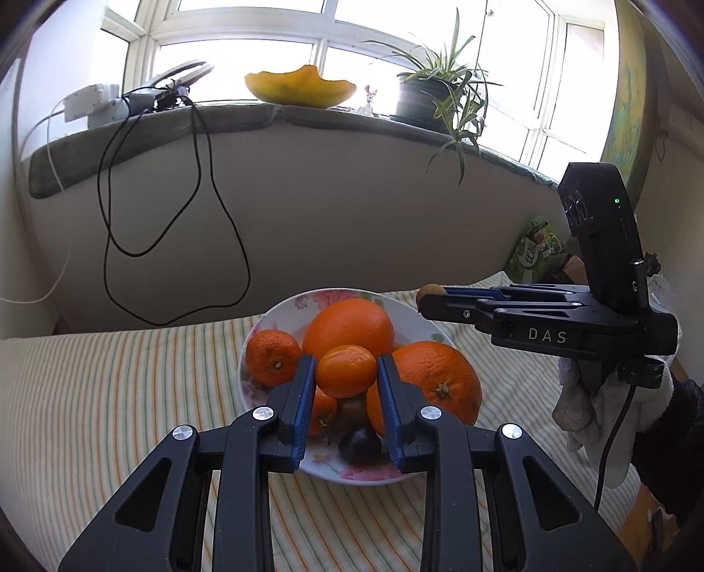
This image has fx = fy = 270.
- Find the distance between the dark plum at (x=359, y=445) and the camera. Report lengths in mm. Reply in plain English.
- I'd say 142 millimeters.
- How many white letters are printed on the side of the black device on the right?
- Three letters
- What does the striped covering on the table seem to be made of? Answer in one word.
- Fabric
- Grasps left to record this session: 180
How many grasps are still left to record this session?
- There are 180 grasps left to record this session.
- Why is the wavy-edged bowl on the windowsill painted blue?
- The wavy-edged bowl on the windowsill is actually yellow, not blue.
